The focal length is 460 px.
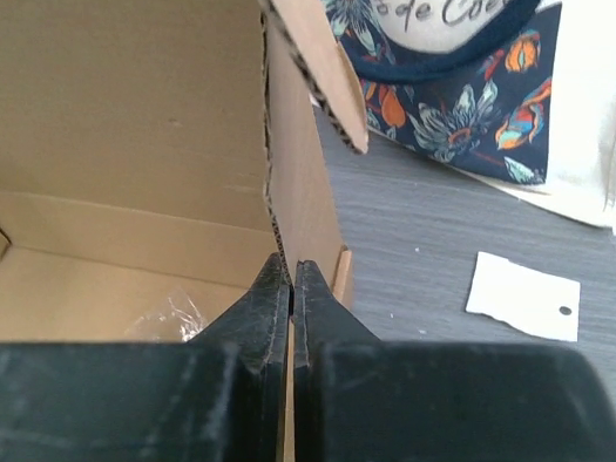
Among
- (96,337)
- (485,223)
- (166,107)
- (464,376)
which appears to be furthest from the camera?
(485,223)

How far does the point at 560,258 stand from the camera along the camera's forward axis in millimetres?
331

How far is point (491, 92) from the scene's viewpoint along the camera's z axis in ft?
0.97

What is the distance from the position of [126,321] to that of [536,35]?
0.31 meters

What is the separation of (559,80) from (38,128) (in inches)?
12.06

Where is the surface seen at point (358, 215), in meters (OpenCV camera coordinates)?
(0.039, -0.012, 0.354)

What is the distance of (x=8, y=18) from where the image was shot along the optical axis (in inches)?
5.80

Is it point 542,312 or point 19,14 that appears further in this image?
point 542,312

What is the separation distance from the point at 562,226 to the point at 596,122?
0.264 ft

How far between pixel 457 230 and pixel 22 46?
0.29 meters

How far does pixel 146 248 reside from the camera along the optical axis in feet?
0.95

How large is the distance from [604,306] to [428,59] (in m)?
0.20

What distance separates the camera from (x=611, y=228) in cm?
34.4

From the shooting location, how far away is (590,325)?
11.79 inches

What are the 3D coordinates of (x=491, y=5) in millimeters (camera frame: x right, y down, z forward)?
(95, -118, 235)

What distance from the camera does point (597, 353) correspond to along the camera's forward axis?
11.35 inches

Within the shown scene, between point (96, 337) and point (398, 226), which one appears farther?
point (398, 226)

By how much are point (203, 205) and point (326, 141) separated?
20.2cm

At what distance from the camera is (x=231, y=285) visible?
31.0 centimetres

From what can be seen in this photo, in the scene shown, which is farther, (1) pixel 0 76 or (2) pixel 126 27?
(1) pixel 0 76

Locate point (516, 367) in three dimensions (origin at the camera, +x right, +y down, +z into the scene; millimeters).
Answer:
(15, 10, 34)

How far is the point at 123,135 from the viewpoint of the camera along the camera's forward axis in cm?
19.2

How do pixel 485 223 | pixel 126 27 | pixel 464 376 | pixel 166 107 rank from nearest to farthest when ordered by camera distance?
pixel 464 376, pixel 126 27, pixel 166 107, pixel 485 223
